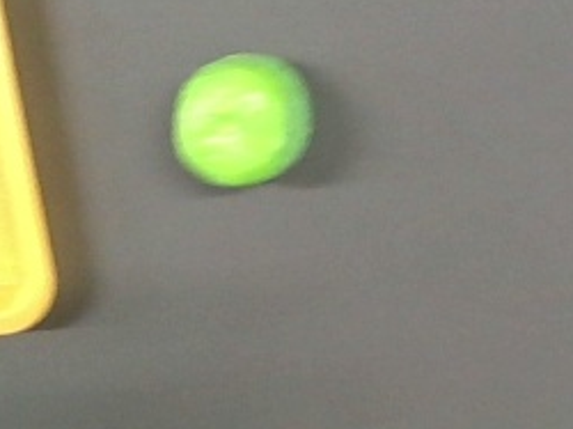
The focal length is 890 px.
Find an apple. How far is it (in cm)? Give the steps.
Pixel: (241, 120)
Edge pixels: (242, 53), (242, 186)
Span in the image = 186 - 53 = 133 px
Actual span ≈ 7.2 cm
Distance from the camera = focal length × actual span / span in the image = 890 × 7.2 / 133 = 48.2 cm
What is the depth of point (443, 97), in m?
0.54
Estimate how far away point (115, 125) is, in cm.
54.3
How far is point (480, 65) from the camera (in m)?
0.53
